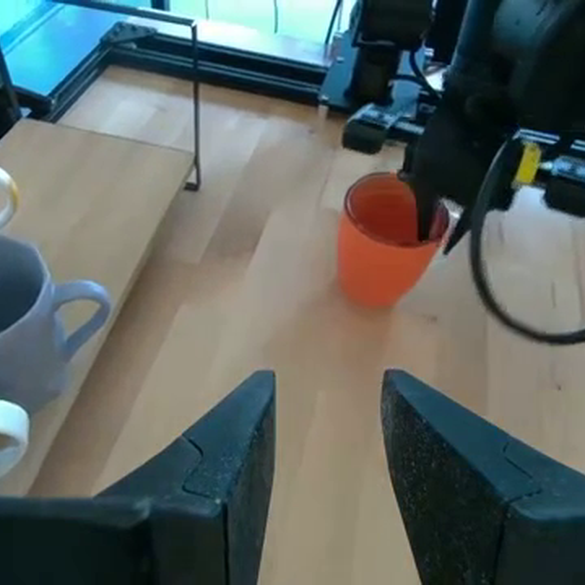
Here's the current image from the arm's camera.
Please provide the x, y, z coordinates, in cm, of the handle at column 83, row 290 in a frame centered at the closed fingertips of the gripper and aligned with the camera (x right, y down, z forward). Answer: (-13.2, -2.4, 21.9)
